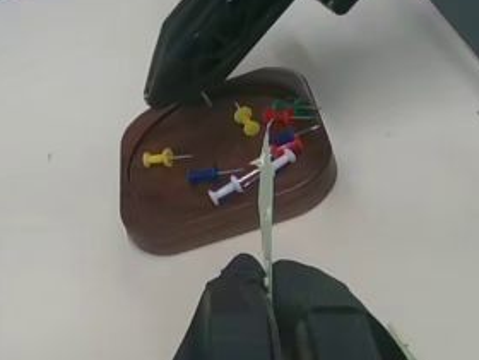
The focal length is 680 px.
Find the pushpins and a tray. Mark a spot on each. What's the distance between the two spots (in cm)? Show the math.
Pushpins: pixel (250, 122), depth ≈ 28.1 cm
Tray: pixel (163, 198), depth ≈ 27.3 cm
Difference in the image plane ≈ 4.8 cm
Depth difference = 28.1 - 27.3 = 0.8 cm
Straight-line distance = sqrt(difference in the image plane^2 + depth difference^2) = sqrt(4.8^2 + 0.8^2) = 4.9 cm
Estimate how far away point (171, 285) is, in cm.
25.4
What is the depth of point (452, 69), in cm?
28.5
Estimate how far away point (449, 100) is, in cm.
27.3
